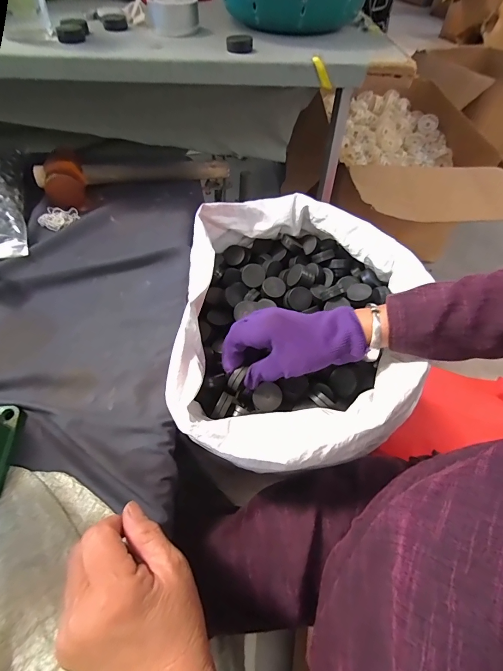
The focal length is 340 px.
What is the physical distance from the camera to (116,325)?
404mm

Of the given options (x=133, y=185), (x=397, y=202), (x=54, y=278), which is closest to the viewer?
(x=54, y=278)

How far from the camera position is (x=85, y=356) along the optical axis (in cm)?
37.2

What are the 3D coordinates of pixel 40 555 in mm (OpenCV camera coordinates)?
(-157, 164, 253)

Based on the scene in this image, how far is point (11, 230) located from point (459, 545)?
582mm

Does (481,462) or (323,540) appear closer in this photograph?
(481,462)

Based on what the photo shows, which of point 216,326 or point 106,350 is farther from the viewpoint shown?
point 216,326

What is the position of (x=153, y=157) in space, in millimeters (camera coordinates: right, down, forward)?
(-185, -337, 642)

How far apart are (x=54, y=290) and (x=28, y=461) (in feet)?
0.693

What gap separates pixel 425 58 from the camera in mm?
1474

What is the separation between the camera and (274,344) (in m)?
0.337

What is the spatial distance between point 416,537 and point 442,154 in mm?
1274

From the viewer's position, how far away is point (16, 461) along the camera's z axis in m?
0.307

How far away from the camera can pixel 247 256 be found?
52.9 centimetres

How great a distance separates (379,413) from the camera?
0.315m

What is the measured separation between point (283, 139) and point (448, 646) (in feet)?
2.385

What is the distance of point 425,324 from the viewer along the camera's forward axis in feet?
1.062

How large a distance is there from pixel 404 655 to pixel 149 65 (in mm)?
593

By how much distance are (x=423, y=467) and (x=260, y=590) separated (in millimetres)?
197

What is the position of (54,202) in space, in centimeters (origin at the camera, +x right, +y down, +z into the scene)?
(-29.8, -20.1, 51.6)

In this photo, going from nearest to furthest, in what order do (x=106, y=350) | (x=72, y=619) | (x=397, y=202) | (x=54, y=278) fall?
1. (x=72, y=619)
2. (x=106, y=350)
3. (x=54, y=278)
4. (x=397, y=202)

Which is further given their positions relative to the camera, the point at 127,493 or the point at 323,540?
the point at 323,540

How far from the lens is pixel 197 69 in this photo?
419mm
